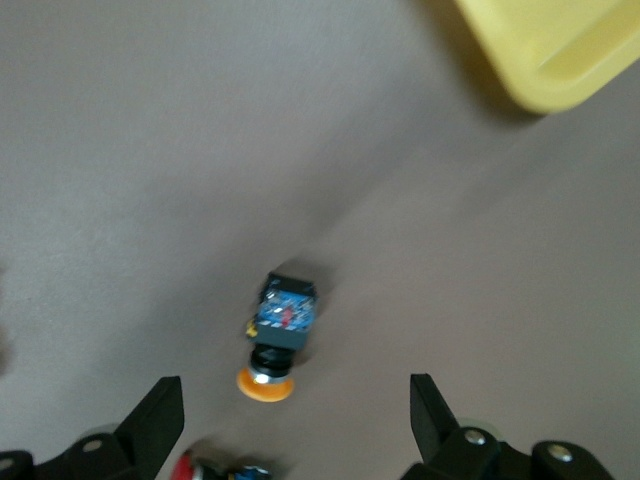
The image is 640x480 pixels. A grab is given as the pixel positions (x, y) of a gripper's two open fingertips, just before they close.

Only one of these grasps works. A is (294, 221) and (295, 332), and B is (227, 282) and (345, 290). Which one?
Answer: B

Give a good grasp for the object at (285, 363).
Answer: [[232, 320], [315, 336]]

